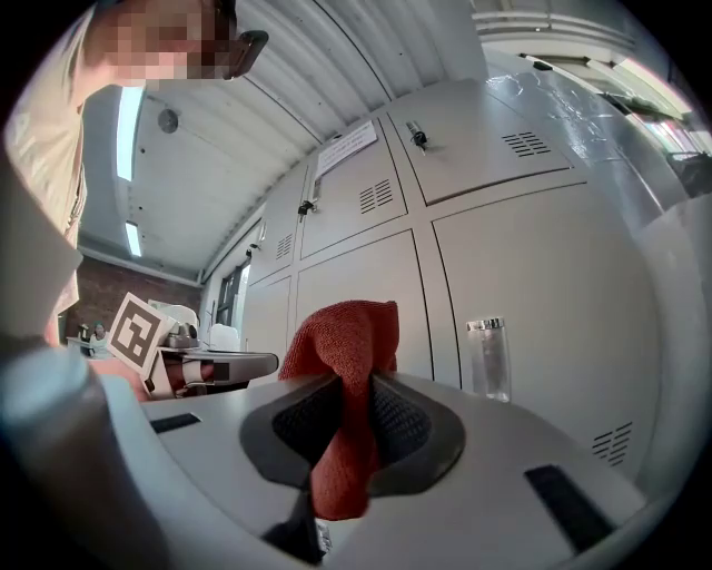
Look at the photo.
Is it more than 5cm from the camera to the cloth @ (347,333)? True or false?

True

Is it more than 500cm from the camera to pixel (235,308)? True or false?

False

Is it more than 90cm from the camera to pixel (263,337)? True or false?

False

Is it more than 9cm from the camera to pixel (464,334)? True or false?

True

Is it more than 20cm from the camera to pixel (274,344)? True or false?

True

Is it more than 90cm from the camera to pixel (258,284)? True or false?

False

